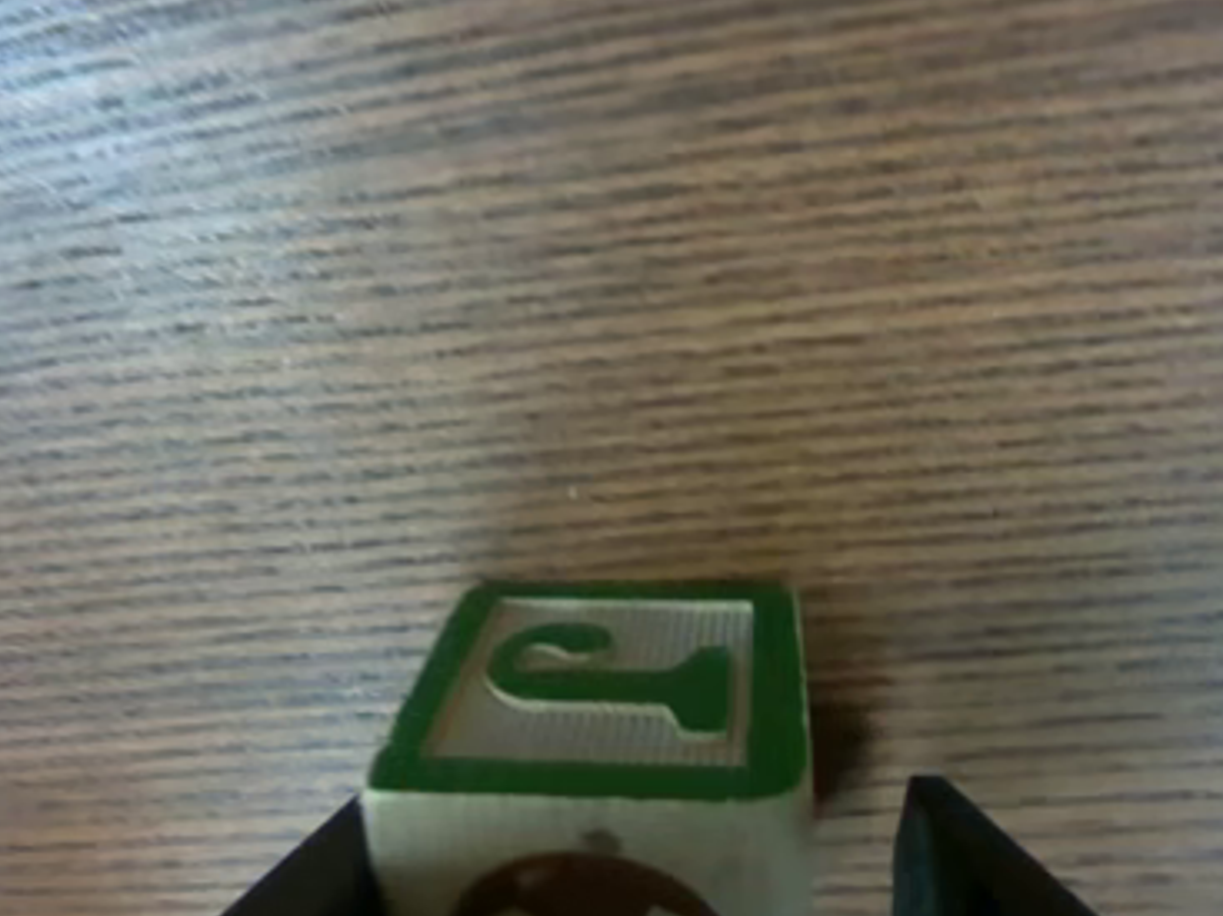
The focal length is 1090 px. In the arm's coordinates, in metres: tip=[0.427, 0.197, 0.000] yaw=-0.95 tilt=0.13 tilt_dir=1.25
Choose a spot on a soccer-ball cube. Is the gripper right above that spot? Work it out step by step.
Soccer-ball cube: pixel (588, 804)
Going straight down, the gripper lands at: (660, 826)
Offset right in the picture: about -0.003 m
Offset up in the picture: about 0.018 m
Picture right, in the arm's axes = (cos(yaw), sin(yaw)) = (cos(-0.95), sin(-0.95)) = (0.582, -0.813)
Picture up, in the arm's axes = (-sin(yaw), cos(yaw)) = (0.813, 0.582)
Move = offset right * picture right + offset up * picture up = -0.003 * (0.582, -0.813) + 0.018 * (0.813, 0.582) = (0.013, 0.013) m
Target = tip + move = (0.427, 0.197) + (0.013, 0.013) = (0.440, 0.210) m
Length of the move = sqrt(0.013^2 + 0.013^2) = 0.018 m
Lined up (within 0.02 m)? 0.018 < 0.02, so yes
